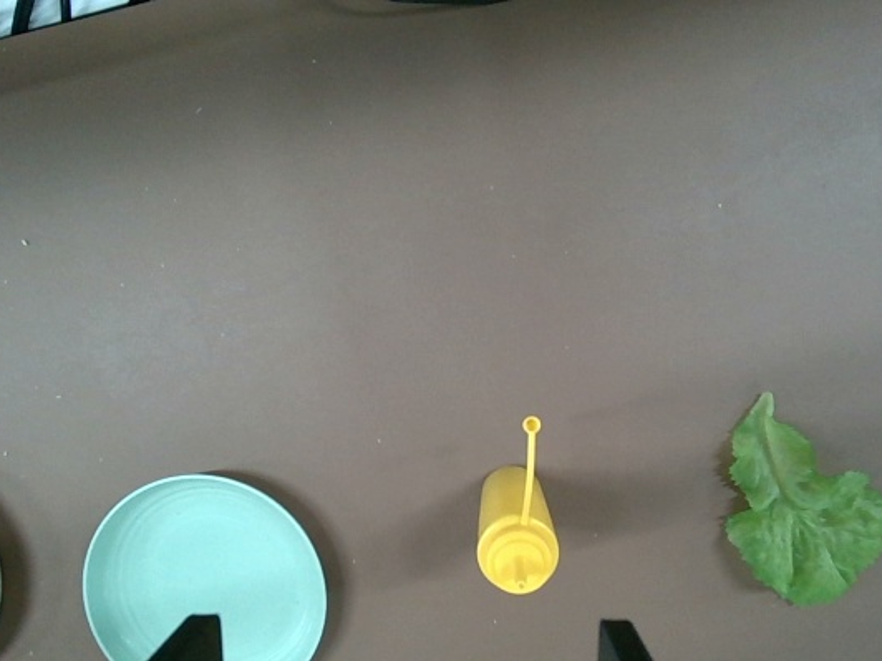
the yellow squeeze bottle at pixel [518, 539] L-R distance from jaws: Right by 4.7 cm
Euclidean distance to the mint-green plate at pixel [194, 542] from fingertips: 42.2 cm
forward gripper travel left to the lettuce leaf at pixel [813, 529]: 32.2 cm
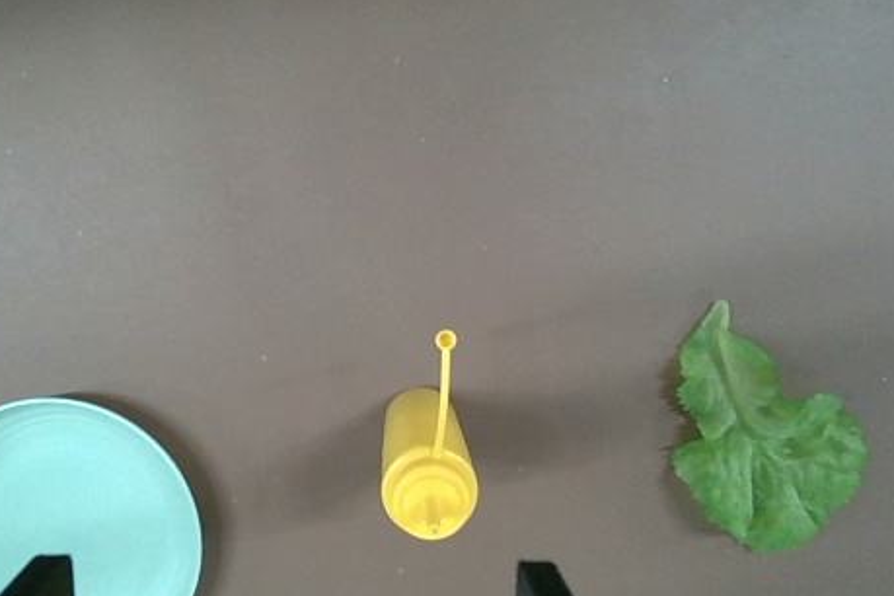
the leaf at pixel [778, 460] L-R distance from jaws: Right by 29.6 cm
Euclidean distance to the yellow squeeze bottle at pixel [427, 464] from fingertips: 21.0 cm
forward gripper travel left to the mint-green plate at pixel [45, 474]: 35.3 cm
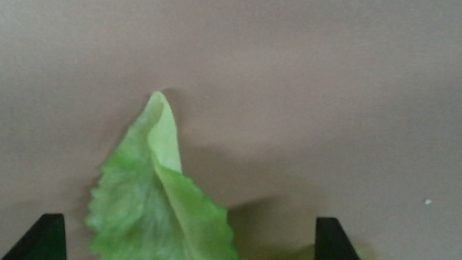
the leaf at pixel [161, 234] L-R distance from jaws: Left by 1.3 cm
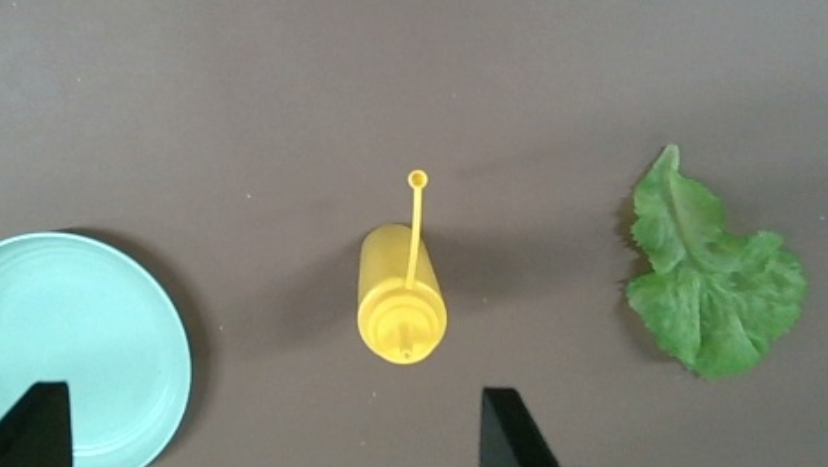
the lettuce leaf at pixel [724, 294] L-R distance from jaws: Right by 29.6 cm
